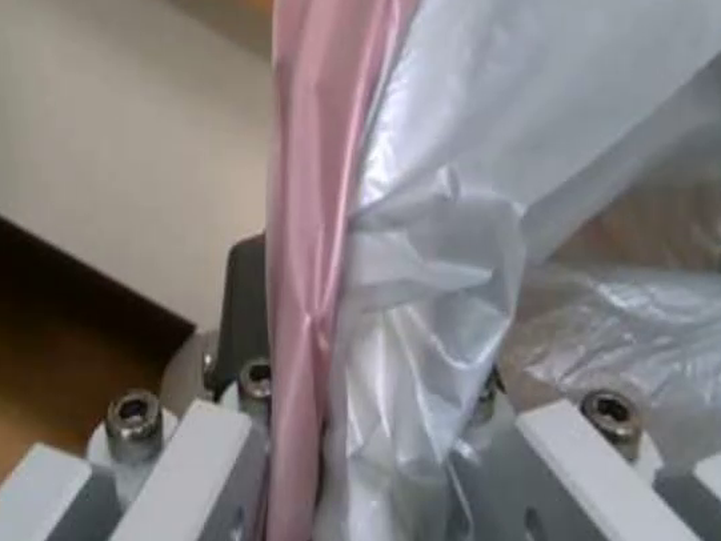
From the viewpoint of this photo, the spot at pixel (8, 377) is 541 millimeters away.
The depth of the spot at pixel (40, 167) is 336 millimeters.
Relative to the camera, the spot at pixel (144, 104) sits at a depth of 315 millimeters.
